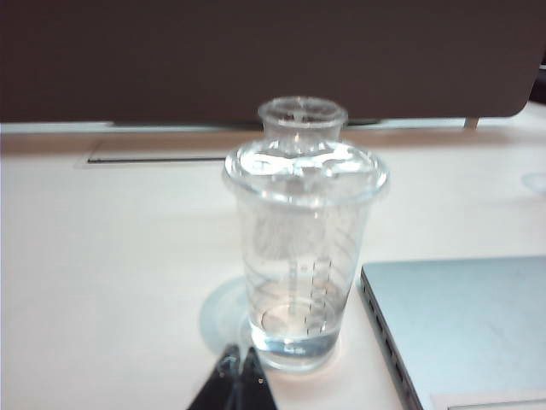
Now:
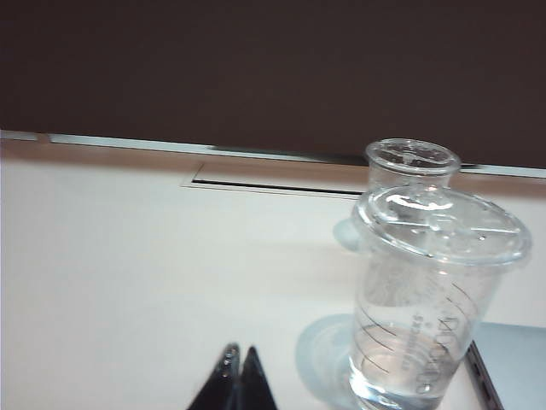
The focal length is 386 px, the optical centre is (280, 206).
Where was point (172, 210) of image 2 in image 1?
[64, 194]
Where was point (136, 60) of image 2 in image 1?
[5, 32]
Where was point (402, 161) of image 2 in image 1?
[292, 118]
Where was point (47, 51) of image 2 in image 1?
out of view
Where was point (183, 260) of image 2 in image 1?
[77, 246]
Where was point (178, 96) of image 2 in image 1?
[61, 70]
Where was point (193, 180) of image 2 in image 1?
[89, 161]
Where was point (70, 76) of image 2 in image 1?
out of view
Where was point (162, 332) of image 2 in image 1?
[52, 323]
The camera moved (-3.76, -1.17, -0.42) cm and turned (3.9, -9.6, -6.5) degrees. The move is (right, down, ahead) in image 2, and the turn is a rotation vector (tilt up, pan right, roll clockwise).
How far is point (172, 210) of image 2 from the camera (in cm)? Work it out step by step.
Match in image 1: (64, 194)
Lens distortion: small
Without the rotation = (64, 194) rotated by (-3.9, 9.6, 6.5) degrees = (144, 201)
Disparity in x = 144 - 172 = -28 px
Pixels from centre = 144 - 280 = -136 px
Depth = (focal length * move right - pixels from centre * move ahead) / disparity = (386 * (-3.76) - (-136) * (-0.42)) / (-28) = (-1451.36 - 57.12) / (-28) = -1508.48 / (-28) = 53.9 cm
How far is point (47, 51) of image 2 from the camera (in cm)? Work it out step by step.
Match in image 1: out of view, so can't triangulate
Depth by eye ~ 69.0 cm
